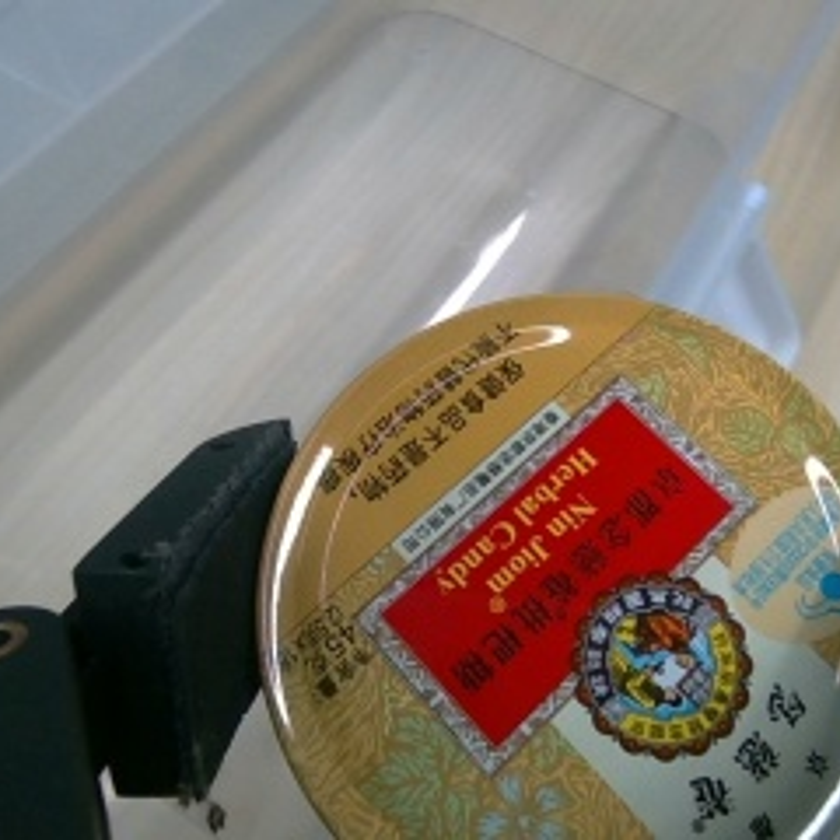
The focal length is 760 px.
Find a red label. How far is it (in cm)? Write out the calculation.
Pixel: (617, 505)
Opposite edges: (439, 681), (672, 449)
Span in pixels = √((672 − 439)² + (681 − 449)²) = 329 px
True span ≈ 3.4 cm
Distance from the camera = focal length × true span / span in pixels = 760 × 3.4 / 329 = 7.9 cm
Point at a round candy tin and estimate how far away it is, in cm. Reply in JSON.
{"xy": [586, 589], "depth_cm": 7.7}
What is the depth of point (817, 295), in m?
0.28
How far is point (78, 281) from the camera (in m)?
0.27
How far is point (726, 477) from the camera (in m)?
0.08
